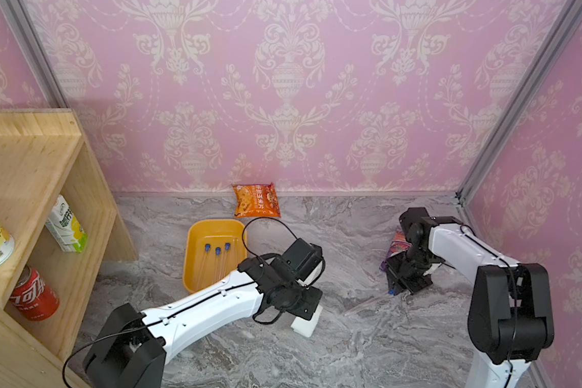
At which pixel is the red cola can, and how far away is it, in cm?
(30, 296), 66.2 cm
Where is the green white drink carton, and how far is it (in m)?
(70, 237), 0.790 m
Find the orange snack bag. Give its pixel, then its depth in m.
(260, 200), 1.166 m
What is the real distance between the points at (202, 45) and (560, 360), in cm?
111.7
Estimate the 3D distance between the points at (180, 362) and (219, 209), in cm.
49.3
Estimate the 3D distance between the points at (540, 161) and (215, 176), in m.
0.881
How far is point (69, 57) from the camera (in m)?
0.915
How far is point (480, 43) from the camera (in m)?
0.885
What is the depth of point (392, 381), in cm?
85.7
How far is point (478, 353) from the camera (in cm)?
56.3
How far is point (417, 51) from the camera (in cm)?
90.4
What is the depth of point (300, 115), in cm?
104.0
